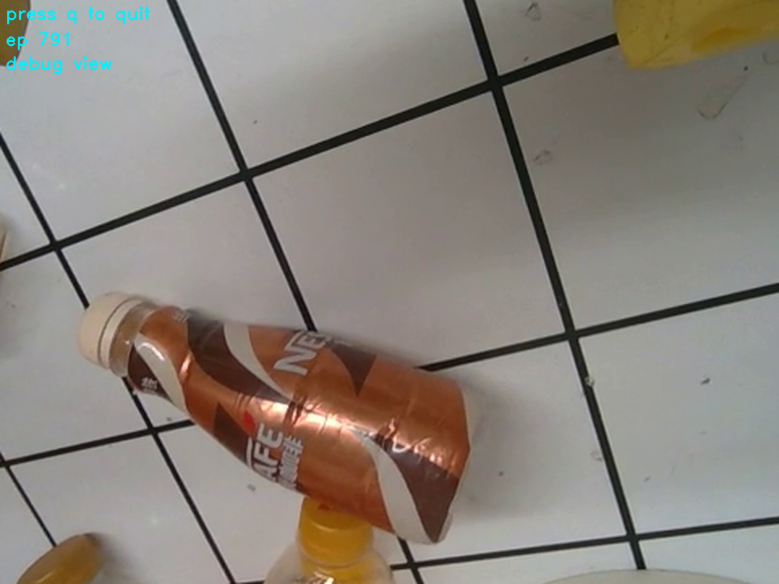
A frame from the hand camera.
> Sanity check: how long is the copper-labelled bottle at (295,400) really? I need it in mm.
144
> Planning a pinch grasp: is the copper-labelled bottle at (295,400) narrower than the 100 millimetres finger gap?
Yes.
